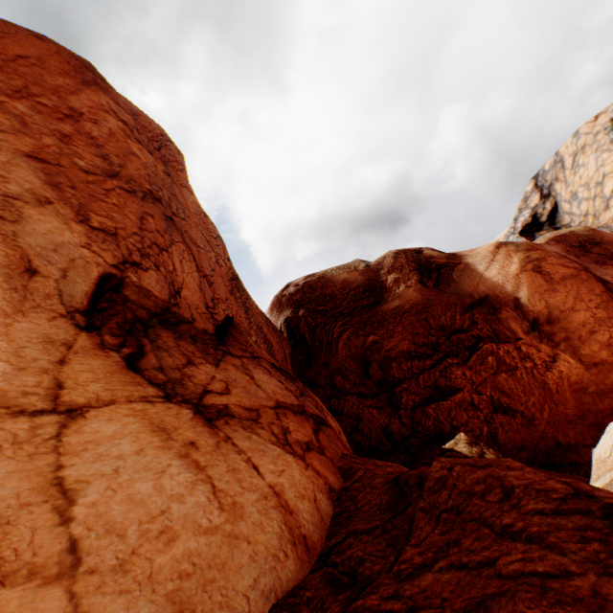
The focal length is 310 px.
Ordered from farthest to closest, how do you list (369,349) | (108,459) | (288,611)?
(369,349), (108,459), (288,611)

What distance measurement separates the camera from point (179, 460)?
11.8 feet

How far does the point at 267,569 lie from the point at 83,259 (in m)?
5.26

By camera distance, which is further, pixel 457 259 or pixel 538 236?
pixel 538 236

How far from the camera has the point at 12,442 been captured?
2914 millimetres

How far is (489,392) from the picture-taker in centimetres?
1259

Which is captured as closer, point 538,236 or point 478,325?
point 478,325

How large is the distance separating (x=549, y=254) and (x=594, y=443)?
314 inches

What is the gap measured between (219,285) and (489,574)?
9475 millimetres

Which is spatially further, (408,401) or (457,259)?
(457,259)

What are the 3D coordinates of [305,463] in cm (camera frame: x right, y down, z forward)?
(-2, 238, 466)

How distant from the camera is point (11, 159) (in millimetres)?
5328

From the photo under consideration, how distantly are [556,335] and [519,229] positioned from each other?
19.3 metres

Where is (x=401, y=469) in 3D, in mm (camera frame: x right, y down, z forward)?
(1647, 2822, 5297)

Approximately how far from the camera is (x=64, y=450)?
10.1 ft

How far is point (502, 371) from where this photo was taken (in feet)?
41.0

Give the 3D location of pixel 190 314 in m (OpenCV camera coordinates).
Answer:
(-2.74, 0.19, 7.22)

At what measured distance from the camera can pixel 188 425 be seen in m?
4.09

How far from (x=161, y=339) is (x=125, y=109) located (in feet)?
27.8

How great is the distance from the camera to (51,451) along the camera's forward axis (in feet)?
9.86

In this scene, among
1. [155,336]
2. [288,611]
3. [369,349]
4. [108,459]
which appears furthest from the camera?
[369,349]

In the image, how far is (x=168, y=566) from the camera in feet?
9.05

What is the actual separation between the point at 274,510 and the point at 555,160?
33.0 meters
